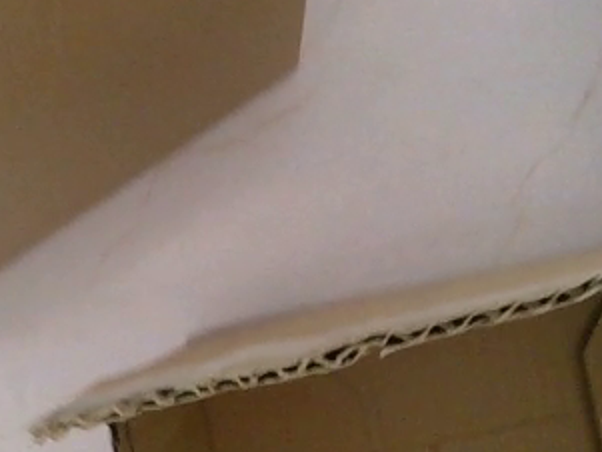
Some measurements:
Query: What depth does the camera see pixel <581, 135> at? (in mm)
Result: 364
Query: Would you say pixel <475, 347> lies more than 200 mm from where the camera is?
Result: yep
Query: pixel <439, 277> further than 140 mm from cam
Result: yep
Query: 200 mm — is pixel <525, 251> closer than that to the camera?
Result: nope
